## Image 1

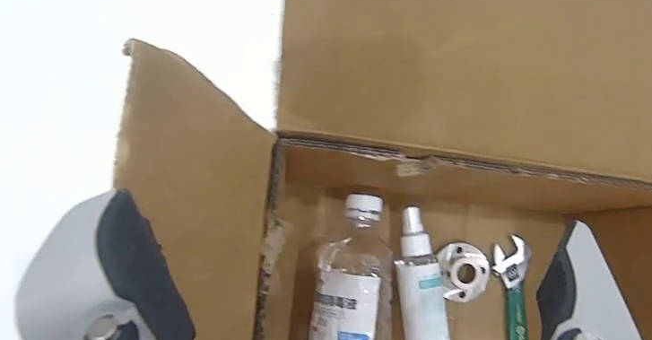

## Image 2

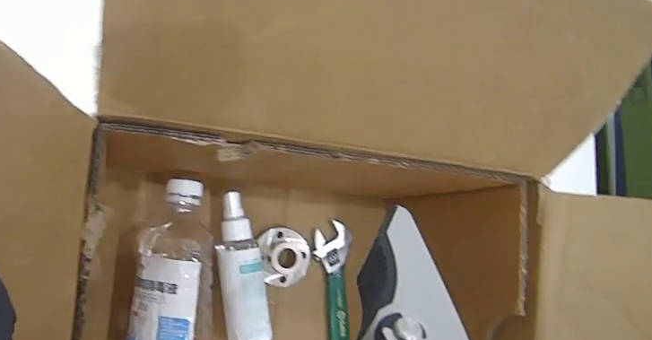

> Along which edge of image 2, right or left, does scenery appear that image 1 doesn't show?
right
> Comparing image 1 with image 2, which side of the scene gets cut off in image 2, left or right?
left
